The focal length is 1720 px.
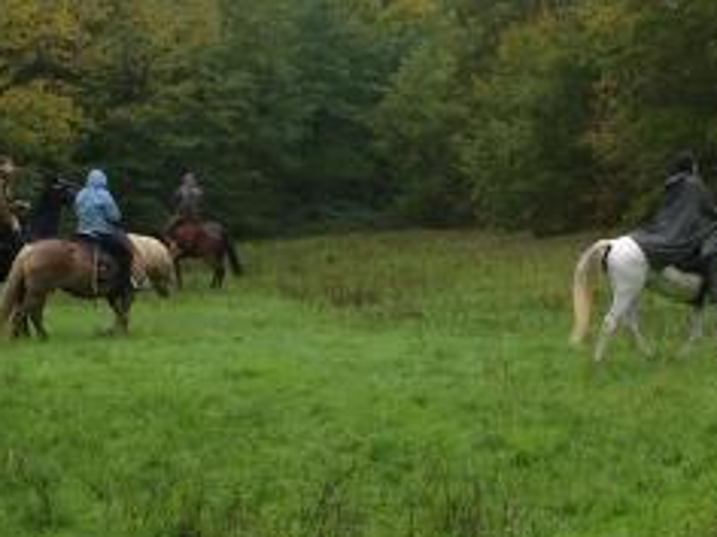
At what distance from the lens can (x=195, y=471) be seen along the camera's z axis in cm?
1149

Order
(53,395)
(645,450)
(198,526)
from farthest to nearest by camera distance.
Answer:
(53,395), (645,450), (198,526)

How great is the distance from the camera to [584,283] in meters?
16.1

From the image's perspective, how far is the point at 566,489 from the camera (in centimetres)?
1055

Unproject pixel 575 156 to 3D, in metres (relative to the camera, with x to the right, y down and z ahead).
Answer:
(6.40, -3.33, 50.55)

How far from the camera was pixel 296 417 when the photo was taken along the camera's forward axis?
532 inches

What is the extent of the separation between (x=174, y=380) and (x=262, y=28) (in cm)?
4533

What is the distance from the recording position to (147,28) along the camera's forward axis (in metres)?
50.8

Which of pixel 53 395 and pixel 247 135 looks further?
pixel 247 135

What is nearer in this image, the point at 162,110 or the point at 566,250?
the point at 566,250

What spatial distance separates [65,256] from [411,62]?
4255cm

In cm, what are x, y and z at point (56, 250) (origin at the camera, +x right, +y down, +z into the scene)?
(-349, -21, 2045)

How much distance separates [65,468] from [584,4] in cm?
3706

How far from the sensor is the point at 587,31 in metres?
45.1

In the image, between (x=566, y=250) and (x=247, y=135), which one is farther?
(x=247, y=135)

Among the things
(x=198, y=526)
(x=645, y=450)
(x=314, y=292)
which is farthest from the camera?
(x=314, y=292)

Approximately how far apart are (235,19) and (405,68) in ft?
21.8

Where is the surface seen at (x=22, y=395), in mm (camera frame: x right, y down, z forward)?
(-2881, 1105, 15225)

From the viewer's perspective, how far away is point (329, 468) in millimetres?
11386

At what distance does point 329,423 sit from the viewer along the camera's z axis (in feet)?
43.1

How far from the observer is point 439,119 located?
60.7 meters

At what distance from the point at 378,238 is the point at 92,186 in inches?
1343

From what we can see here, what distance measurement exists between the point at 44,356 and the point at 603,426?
25.7 feet
